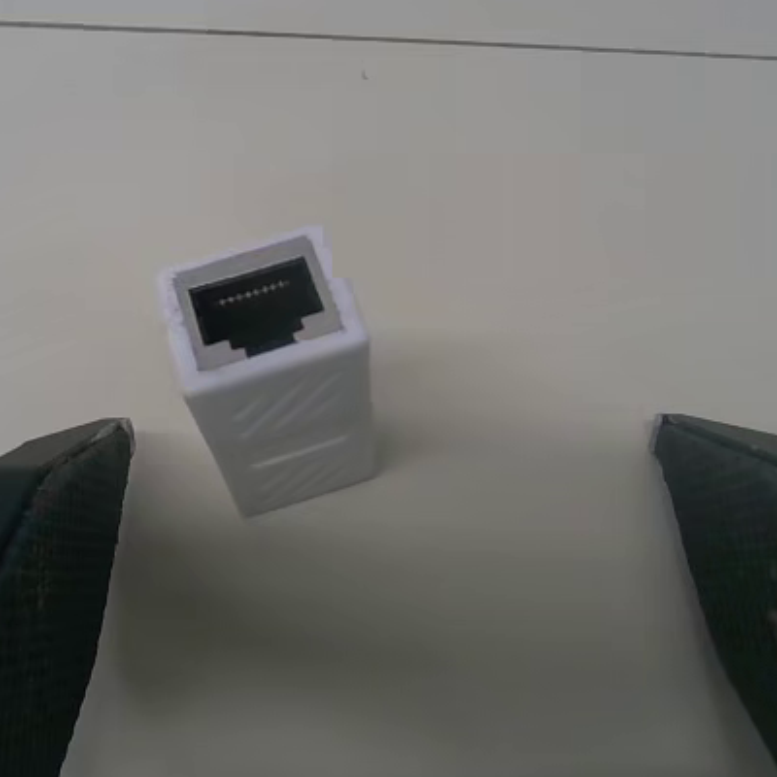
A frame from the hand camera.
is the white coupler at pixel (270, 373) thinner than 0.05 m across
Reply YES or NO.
YES.
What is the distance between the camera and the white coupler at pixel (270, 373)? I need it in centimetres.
8.0 cm.
